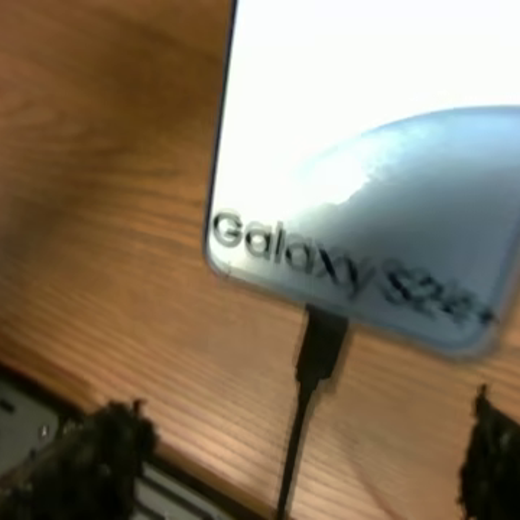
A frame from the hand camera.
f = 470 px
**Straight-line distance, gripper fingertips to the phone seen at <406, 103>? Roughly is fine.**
68 mm

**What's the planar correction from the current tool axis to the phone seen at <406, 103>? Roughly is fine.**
19 mm to the right, then 60 mm up

